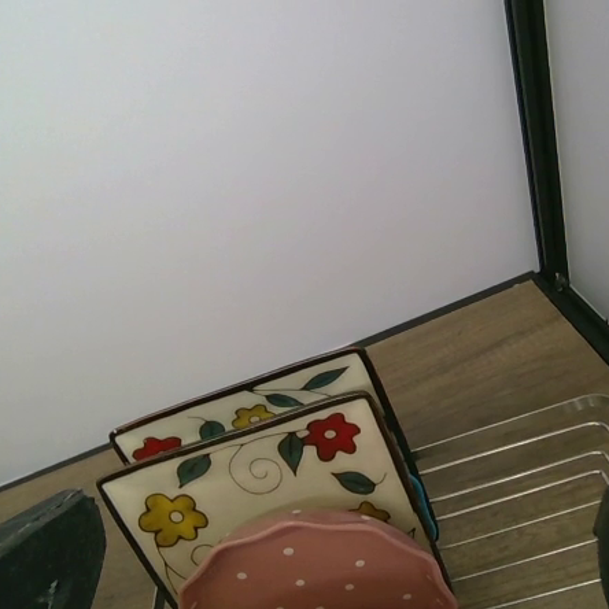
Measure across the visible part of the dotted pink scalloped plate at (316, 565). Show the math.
True size ≈ 17.4 cm
Edges: (182, 587), (440, 574)
Size in the image = sqrt((440 - 182)^2 + (587 - 574)^2) = 258 px
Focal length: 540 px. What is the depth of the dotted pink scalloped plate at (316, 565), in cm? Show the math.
Depth = focal length * true size / size in the image = 540 * 17.4 / 258 = 36.4 cm
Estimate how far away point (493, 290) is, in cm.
75.9
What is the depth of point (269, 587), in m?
0.375
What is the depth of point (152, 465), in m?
0.378
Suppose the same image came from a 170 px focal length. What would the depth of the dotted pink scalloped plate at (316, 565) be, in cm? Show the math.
Depth = focal length * true size / size in the image = 170 * 17.4 / 258 = 11.5 cm
